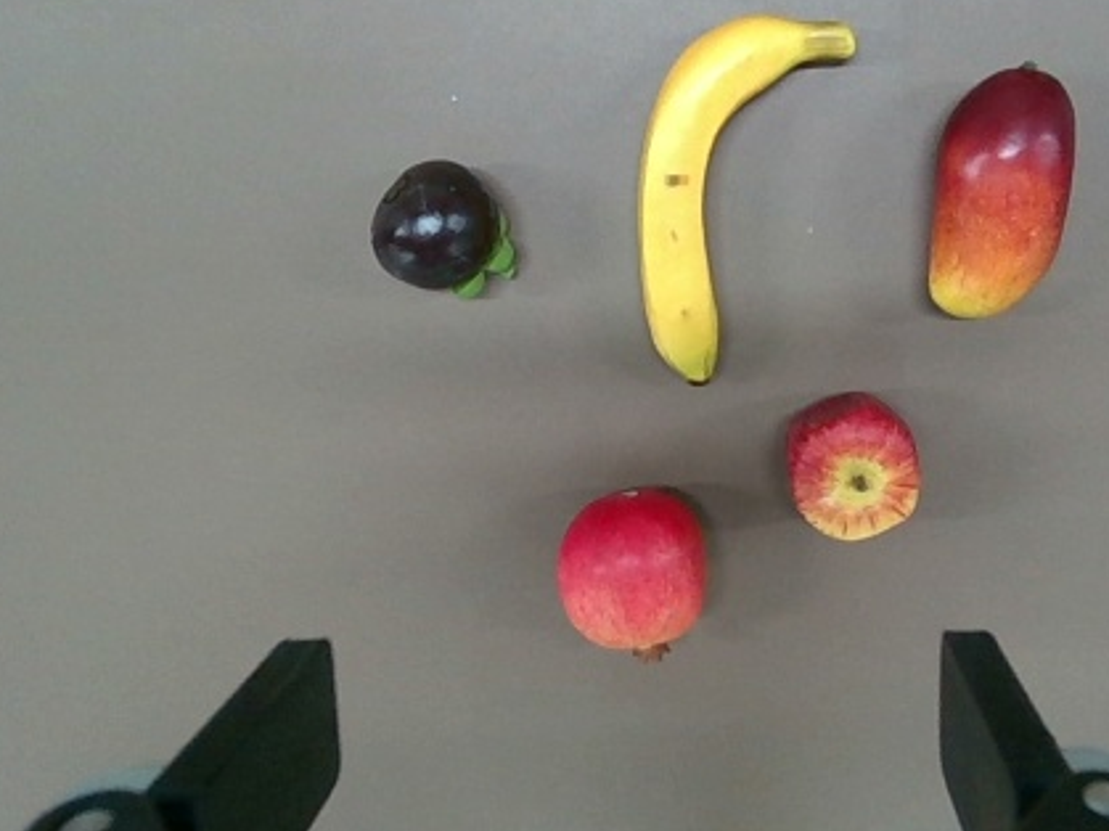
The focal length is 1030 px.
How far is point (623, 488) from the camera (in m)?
0.552
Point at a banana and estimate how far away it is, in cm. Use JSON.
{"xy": [745, 54], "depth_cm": 47.9}
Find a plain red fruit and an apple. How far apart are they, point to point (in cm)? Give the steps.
Plain red fruit: pixel (633, 551), depth ≈ 49.0 cm
Apple: pixel (850, 451), depth ≈ 48.3 cm
Gap in the image plane ≈ 11.4 cm
Depth gap = 49.0 - 48.3 = 0.7 cm
Straight-line distance = sqrt(gap in the image plane^2 + depth gap^2) = sqrt(11.4^2 + 0.7^2) = 11.4 cm
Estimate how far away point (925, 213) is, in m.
0.522
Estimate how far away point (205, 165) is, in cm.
52.6
